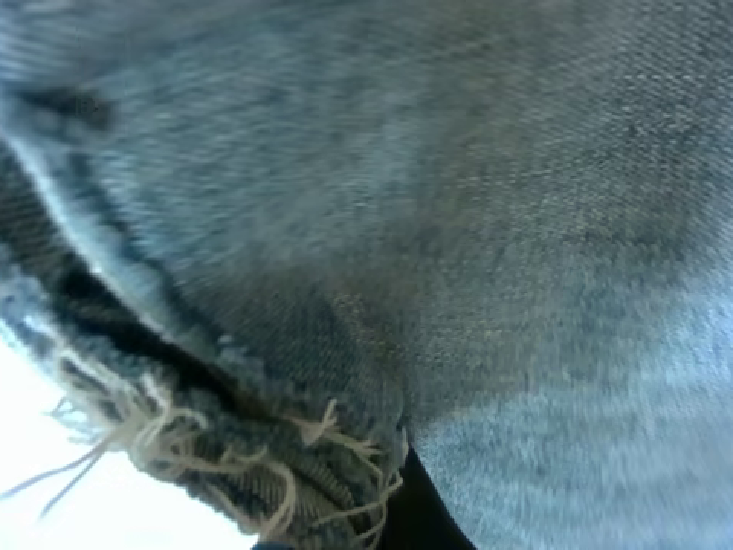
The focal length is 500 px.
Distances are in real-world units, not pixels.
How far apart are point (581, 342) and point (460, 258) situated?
36 mm

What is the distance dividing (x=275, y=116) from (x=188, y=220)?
0.100ft

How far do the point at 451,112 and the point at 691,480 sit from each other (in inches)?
4.58

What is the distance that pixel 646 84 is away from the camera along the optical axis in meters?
0.10

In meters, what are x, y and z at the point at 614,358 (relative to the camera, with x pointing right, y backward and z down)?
(0.059, -0.117, 0.020)

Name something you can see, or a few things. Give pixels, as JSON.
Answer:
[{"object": "frayed hem", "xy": [232, 445]}]

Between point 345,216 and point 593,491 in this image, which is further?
point 593,491

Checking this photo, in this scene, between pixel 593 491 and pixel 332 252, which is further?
pixel 593 491

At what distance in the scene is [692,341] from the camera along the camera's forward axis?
115mm

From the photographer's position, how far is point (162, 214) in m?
0.11

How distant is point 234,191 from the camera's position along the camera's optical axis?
10.8cm

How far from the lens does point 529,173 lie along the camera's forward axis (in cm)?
10.5

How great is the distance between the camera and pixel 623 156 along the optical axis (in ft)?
0.34

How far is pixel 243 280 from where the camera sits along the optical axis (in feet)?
0.38

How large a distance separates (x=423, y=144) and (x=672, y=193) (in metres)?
0.05

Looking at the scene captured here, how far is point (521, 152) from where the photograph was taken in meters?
0.10

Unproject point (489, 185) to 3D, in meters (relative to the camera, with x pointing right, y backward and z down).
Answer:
(0.026, -0.106, -0.019)
